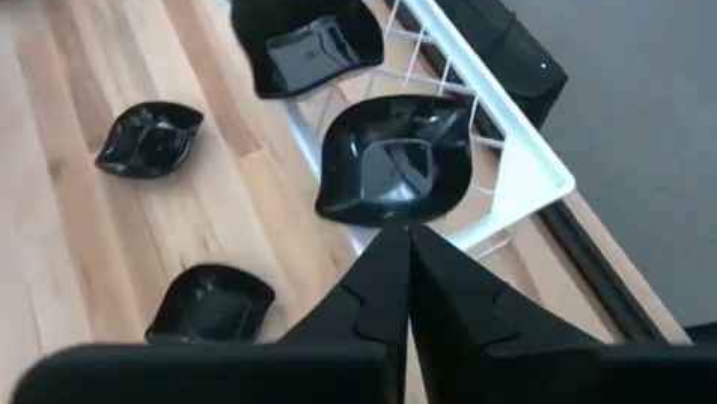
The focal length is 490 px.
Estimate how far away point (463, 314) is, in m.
0.066
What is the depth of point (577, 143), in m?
1.356
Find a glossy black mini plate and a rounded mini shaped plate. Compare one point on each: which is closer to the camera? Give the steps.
Glossy black mini plate: at (305, 21), depth: about 34.9 cm
Rounded mini shaped plate: at (395, 169), depth: about 29.8 cm
Compare the depths: 29.8 < 34.9
Answer: rounded mini shaped plate
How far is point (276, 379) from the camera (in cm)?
3.6
